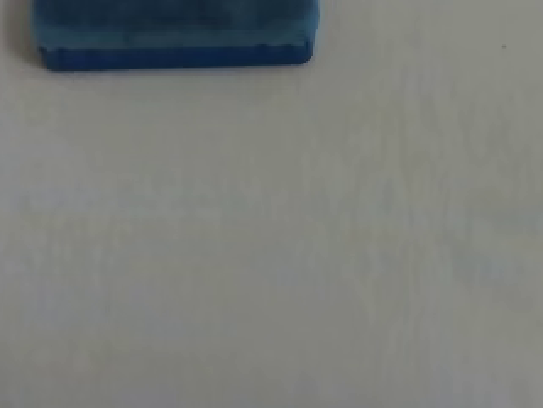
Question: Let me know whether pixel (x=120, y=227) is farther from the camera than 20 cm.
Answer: Yes.

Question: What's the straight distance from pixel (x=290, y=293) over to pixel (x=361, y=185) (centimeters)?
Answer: 5.2

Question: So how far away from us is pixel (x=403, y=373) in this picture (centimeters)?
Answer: 36.3

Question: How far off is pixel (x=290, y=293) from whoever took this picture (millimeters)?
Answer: 375

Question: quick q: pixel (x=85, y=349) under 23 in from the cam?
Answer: Yes.

